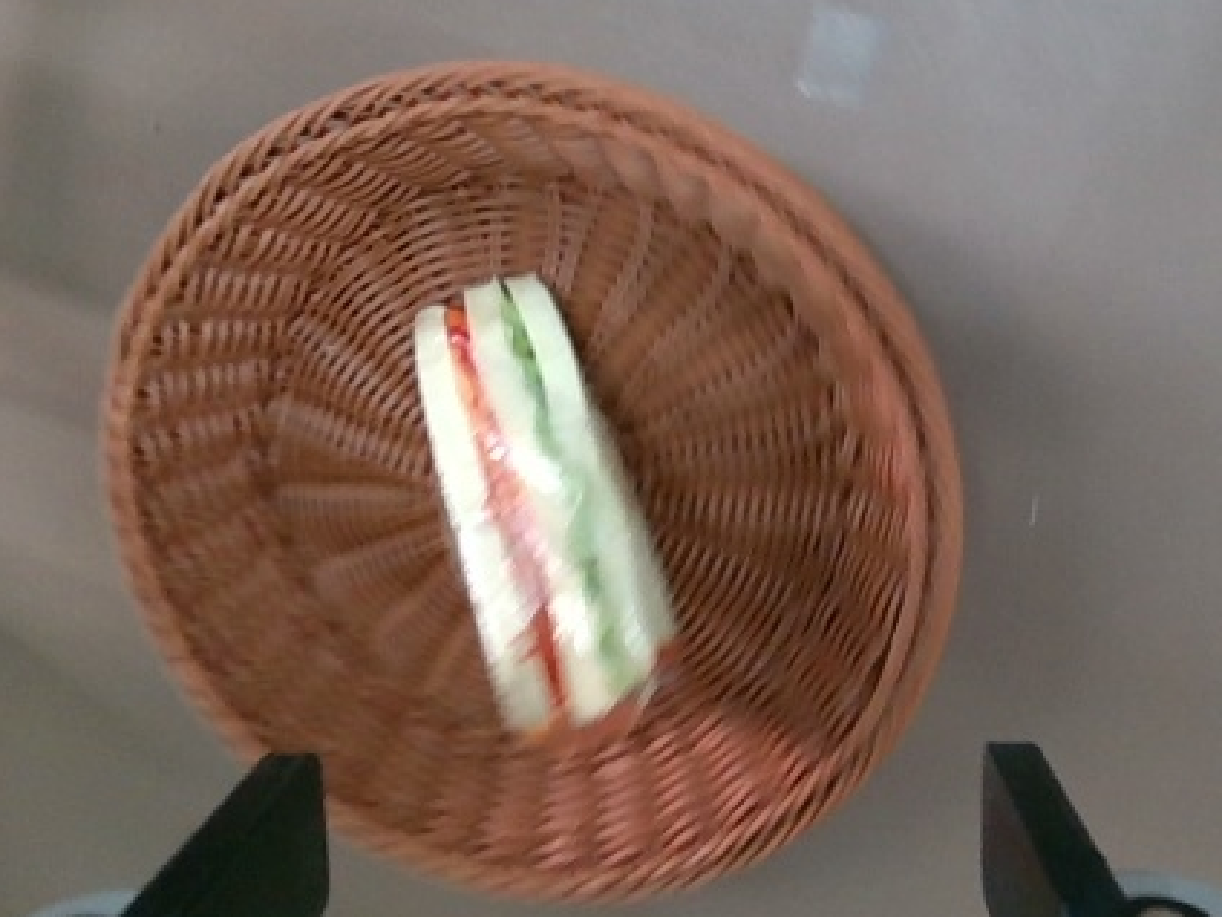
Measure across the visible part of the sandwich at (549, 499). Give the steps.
True size ≈ 5.5 cm
Endpoints: (451, 526), (627, 479)
Size in the image = sqrt((627 - 451)^2 + (526 - 479)^2) = 182 px
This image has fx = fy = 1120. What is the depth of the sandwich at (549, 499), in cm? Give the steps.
Depth = focal length * true size / size in the image = 1120 * 5.5 / 182 = 33.8 cm
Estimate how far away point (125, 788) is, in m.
0.49
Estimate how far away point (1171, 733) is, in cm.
42.1
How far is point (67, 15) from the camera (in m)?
0.41
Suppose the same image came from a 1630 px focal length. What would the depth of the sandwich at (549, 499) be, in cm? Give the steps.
Depth = focal length * true size / size in the image = 1630 * 5.5 / 182 = 49.3 cm
